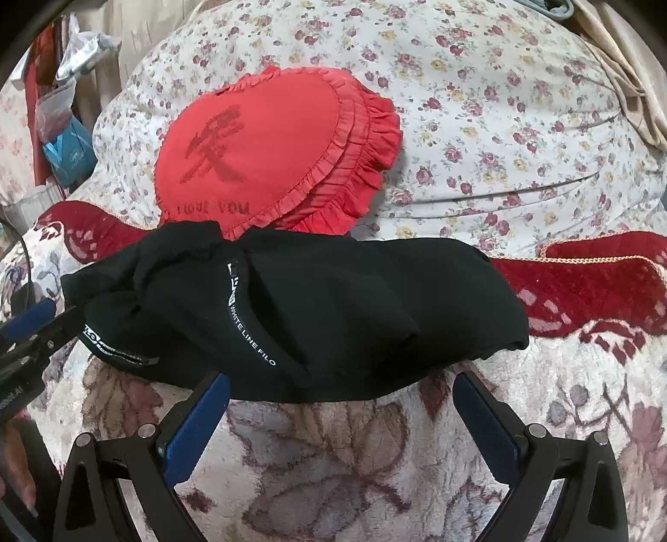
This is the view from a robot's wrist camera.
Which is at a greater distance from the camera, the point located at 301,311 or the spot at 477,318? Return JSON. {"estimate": "point located at 301,311"}
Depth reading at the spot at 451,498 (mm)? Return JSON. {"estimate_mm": 108}
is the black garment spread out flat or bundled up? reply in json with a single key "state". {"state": "bundled up"}
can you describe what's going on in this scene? a black garment with white lettering is lying on a plush, flower-patterned blanket, with robot grippers in the foreground. behind it there's a red heart-shaped cushion with ruffled edges, leaning on a big bulge of pale floral fabric. some plastic bags hang off to the left.
